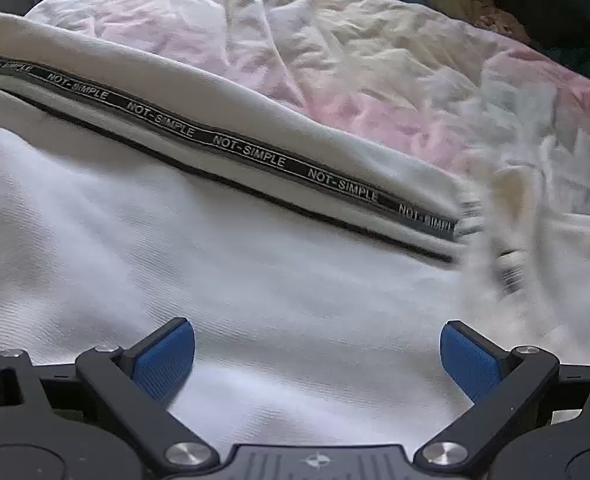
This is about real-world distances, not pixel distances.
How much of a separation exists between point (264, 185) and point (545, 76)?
0.448m

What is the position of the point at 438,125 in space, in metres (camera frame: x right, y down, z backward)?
(0.128, -0.102, -0.372)

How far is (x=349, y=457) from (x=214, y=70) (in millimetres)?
332

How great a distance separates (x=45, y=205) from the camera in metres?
0.174

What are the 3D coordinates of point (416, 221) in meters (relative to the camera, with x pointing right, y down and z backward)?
(0.068, -0.010, -0.240)

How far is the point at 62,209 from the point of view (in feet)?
0.589

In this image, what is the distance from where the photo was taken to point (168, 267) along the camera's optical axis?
192 millimetres

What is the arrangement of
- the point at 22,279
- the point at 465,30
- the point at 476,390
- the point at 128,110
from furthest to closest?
the point at 465,30 > the point at 128,110 > the point at 22,279 > the point at 476,390

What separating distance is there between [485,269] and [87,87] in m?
0.253

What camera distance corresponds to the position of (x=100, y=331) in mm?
154

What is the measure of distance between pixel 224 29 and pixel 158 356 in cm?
35.6

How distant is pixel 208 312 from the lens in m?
0.182

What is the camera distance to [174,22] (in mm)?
361

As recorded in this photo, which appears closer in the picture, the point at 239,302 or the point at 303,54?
the point at 239,302

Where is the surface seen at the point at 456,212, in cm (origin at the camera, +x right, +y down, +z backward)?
(9.5, -1.6, -24.9)

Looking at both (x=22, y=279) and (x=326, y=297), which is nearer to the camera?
(x=22, y=279)

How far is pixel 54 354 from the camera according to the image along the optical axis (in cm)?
13.9

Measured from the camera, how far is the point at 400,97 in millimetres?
385

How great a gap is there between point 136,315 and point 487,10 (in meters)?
1.272

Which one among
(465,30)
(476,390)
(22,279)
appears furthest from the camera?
(465,30)

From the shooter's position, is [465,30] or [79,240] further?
[465,30]

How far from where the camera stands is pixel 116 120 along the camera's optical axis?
22.7 cm

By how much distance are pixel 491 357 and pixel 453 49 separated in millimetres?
477
